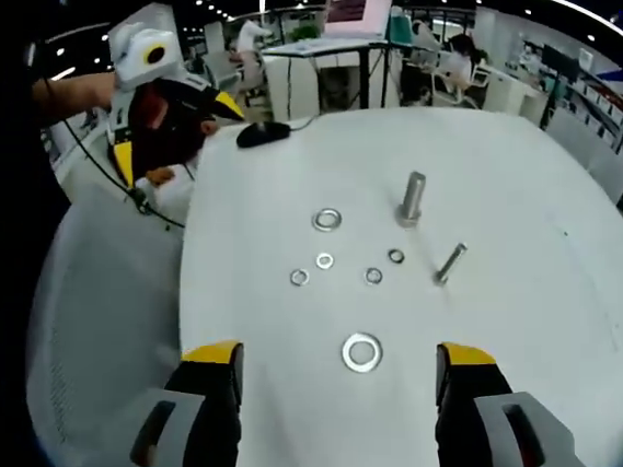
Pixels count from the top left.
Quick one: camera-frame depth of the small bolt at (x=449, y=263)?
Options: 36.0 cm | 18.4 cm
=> 18.4 cm
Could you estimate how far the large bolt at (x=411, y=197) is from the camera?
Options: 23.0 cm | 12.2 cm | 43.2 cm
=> 23.0 cm
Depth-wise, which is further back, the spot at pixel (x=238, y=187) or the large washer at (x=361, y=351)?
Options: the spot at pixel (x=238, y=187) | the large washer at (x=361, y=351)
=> the spot at pixel (x=238, y=187)
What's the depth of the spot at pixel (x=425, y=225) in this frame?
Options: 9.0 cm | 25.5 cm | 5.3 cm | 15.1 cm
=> 25.5 cm
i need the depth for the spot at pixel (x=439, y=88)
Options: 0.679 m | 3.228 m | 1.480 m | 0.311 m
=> 1.480 m
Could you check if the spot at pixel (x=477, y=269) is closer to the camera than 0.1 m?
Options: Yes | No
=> No
